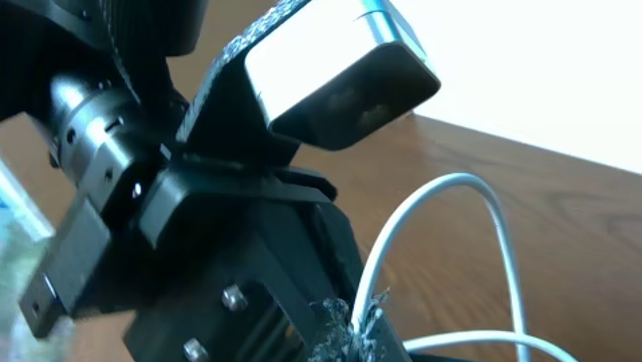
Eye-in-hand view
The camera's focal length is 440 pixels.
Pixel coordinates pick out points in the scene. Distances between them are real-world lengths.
Measure the straight-line distance from pixel 244,323 to pixel 272,317.
Answer: 0.8 centimeters
Estimate the distance from the camera to pixel 205,173.
(A) 11.8 centimeters (B) 21.4 centimeters (C) 38.7 centimeters (D) 70.0 centimeters
Answer: A
Need to know the nearer one: pixel 186,197 or pixel 220,106.
(A) pixel 186,197 (B) pixel 220,106
Answer: A
